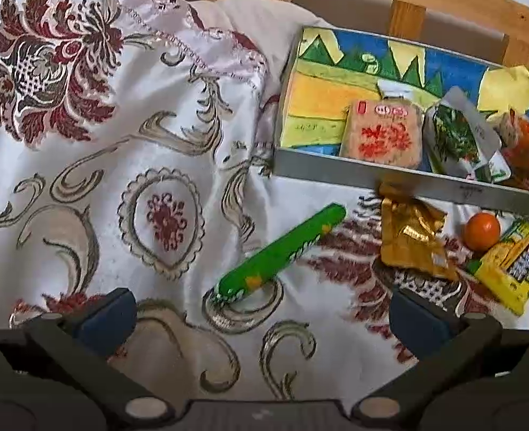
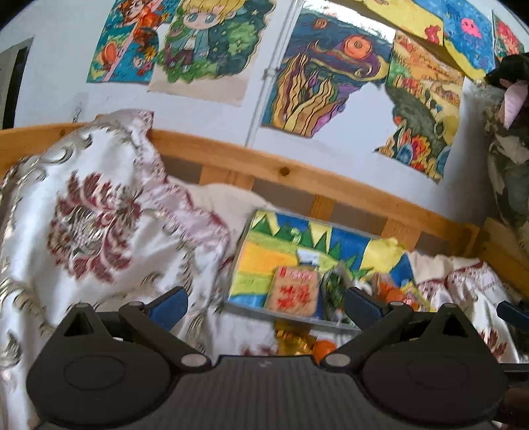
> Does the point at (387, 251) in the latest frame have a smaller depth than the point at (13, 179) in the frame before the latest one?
No
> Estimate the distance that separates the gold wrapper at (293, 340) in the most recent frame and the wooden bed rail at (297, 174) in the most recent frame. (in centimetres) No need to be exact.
34 cm
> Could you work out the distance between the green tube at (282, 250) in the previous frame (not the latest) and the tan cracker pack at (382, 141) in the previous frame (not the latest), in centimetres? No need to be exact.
17 cm
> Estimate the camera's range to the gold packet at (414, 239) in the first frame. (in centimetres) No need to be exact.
29 cm
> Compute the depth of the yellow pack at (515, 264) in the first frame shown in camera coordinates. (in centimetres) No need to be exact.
27 cm
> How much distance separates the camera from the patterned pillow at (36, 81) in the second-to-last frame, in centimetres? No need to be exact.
28 cm
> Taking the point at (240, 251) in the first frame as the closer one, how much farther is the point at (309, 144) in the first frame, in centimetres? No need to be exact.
13 cm
